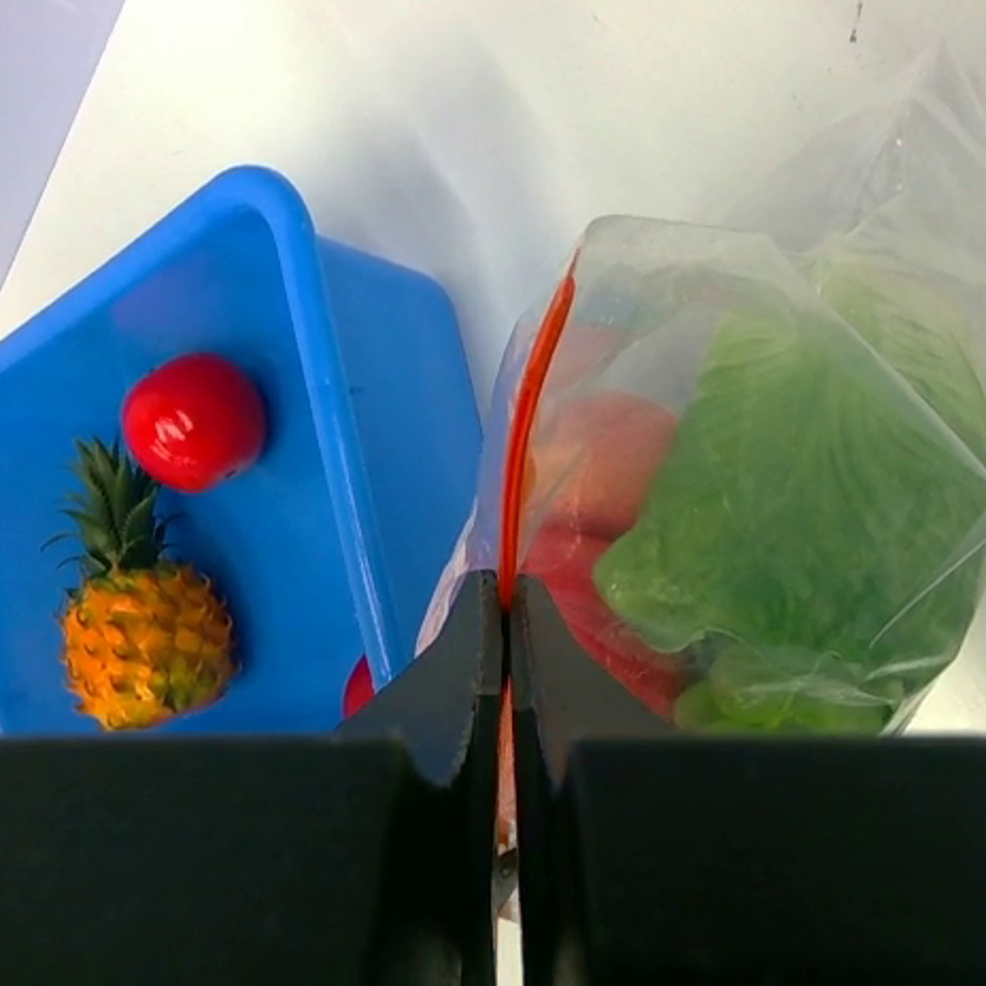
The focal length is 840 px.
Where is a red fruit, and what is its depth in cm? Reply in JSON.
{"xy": [194, 421], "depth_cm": 47.0}
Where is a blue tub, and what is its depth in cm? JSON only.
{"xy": [321, 545], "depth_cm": 51.2}
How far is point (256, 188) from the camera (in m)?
0.32
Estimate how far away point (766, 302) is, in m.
0.25
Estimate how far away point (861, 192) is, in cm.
31.2
